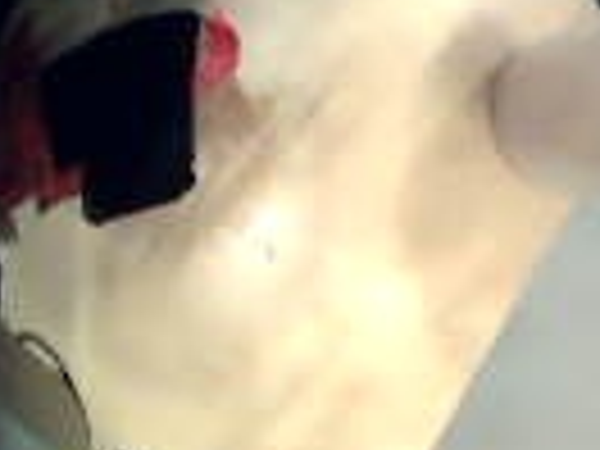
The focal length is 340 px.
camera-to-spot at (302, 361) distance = 33.1cm
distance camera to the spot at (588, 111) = 16.3cm
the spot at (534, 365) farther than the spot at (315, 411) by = 33.9cm
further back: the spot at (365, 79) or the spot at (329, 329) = the spot at (329, 329)
